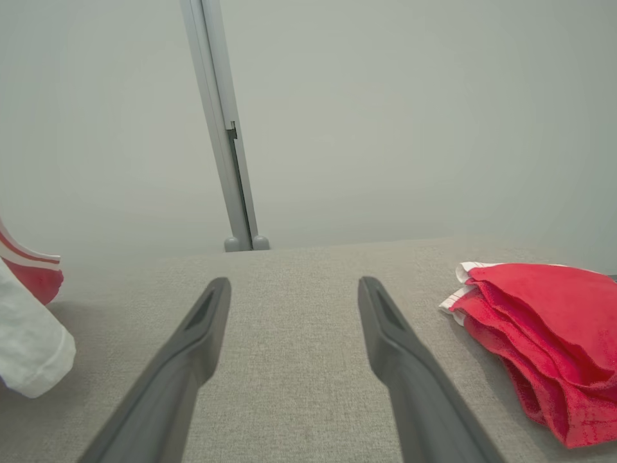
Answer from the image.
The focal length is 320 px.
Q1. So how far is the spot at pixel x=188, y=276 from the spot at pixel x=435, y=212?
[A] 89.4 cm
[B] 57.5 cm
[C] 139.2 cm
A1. [B]

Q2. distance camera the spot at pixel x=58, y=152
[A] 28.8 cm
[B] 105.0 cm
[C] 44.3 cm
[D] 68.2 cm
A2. [D]

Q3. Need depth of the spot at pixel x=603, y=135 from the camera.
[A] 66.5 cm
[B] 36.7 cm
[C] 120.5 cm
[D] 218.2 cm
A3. [A]

